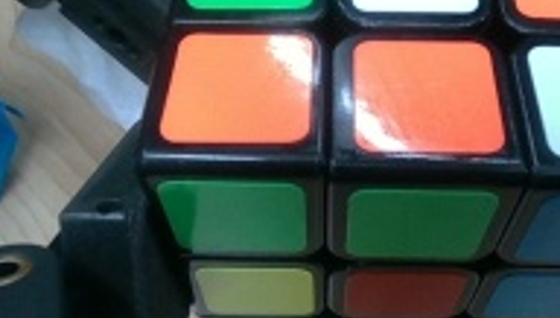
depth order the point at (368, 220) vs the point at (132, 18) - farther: the point at (132, 18)
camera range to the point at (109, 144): 9.4 inches
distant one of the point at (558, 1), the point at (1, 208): the point at (1, 208)
